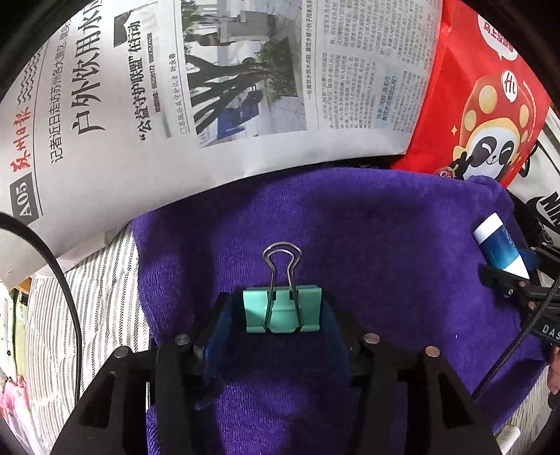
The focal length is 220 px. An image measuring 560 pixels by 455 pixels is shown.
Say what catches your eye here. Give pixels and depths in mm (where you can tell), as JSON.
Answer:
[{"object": "purple towel", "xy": [368, 238], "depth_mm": 129}, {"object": "newspaper", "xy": [210, 88]}, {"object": "mint-green binder clip", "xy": [282, 308], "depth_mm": 103}]

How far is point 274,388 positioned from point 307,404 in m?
0.02

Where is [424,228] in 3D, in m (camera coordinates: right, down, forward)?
(0.109, -0.010, 0.131)

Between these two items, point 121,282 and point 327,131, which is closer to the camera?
point 327,131

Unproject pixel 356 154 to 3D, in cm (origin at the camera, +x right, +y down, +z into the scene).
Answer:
(4.8, -5.2, 11.4)

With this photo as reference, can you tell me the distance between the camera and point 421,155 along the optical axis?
0.12 m

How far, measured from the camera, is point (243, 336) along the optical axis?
10.3 centimetres

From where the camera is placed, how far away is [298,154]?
10.4cm

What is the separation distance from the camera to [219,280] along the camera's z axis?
11.5 centimetres

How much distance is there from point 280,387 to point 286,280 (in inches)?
2.30

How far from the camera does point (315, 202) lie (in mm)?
121

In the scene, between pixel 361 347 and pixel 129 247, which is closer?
pixel 361 347

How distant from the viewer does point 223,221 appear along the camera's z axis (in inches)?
4.75

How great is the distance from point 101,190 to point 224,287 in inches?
3.21

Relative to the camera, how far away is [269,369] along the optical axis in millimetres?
94

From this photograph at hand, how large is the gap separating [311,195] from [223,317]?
0.08 metres

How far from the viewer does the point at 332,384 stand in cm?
8.9
